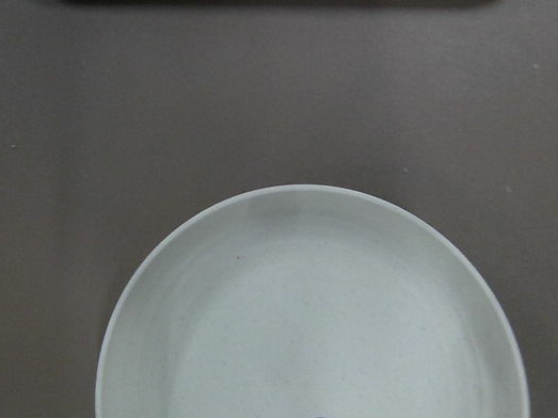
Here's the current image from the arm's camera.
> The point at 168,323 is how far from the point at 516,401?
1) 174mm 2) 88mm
1) 174mm
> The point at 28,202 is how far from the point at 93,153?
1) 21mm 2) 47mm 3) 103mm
2) 47mm
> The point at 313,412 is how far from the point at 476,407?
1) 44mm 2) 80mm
2) 80mm
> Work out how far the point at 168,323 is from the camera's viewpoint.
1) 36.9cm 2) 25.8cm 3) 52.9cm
2) 25.8cm
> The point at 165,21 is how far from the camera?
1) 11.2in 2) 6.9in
1) 11.2in
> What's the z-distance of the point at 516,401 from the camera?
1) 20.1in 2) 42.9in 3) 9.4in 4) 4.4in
3) 9.4in
